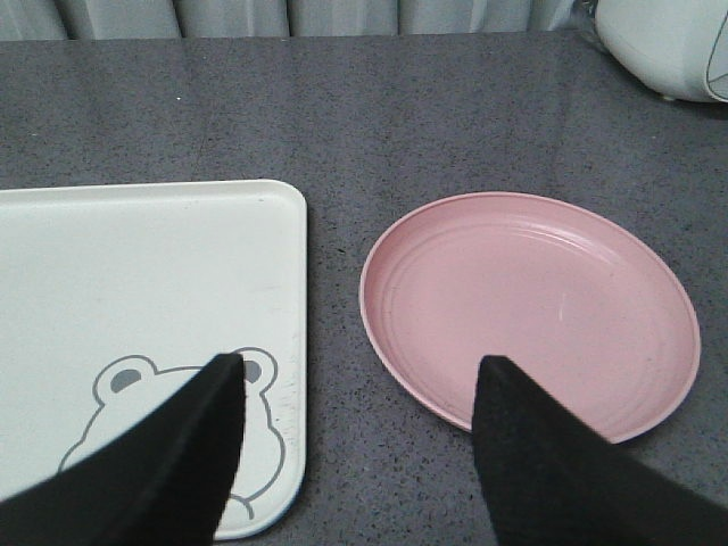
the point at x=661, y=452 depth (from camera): 303 mm.
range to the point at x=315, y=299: 378 mm.
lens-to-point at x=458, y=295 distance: 374 mm.
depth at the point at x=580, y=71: 608 mm.
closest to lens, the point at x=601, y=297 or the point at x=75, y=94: The point at x=601, y=297.
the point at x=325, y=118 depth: 540 mm.
